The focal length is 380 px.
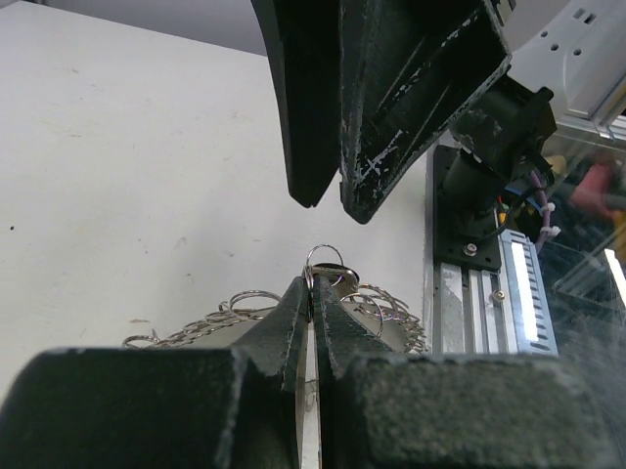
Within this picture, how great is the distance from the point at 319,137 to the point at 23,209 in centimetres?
34.6

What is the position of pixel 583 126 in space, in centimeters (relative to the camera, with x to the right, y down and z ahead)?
(44.4, -18.4, 62.4)

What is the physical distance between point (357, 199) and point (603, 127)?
70.1 cm

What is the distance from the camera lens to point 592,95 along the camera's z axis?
2.031 feet

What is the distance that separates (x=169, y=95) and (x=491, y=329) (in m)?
0.487

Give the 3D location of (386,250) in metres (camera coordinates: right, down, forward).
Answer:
(0.075, 0.013, 0.396)

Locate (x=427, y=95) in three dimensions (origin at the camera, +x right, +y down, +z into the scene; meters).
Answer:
(0.041, -0.051, 0.137)

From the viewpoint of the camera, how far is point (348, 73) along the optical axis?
0.122m

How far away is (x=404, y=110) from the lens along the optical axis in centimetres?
13.3

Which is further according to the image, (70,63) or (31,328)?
(70,63)

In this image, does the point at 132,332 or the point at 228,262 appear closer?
the point at 132,332

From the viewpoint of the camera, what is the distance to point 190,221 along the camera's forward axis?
384mm

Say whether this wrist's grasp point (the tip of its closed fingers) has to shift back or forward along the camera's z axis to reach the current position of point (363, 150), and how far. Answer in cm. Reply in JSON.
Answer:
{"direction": "back", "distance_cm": 2.0}

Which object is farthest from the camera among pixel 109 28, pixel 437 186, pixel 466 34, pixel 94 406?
pixel 109 28

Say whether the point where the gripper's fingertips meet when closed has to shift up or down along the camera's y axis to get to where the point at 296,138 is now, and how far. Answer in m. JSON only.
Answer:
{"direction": "up", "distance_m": 0.059}

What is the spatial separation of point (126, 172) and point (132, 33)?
0.347 metres

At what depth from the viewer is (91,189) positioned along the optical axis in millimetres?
393

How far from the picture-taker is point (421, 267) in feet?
1.273

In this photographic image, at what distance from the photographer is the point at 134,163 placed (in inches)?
16.76

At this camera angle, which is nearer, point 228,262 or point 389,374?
point 389,374

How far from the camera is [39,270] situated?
326 mm

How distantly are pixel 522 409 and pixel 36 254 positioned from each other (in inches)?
15.82

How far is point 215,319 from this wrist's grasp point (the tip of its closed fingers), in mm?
194

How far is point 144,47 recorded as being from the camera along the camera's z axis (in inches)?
23.41

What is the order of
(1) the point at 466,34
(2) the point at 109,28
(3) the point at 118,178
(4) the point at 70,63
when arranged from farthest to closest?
(2) the point at 109,28
(4) the point at 70,63
(3) the point at 118,178
(1) the point at 466,34

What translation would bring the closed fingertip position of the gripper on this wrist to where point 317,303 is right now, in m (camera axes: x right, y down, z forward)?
(0.001, 0.001, -0.037)

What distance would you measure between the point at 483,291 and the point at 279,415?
37.1 cm
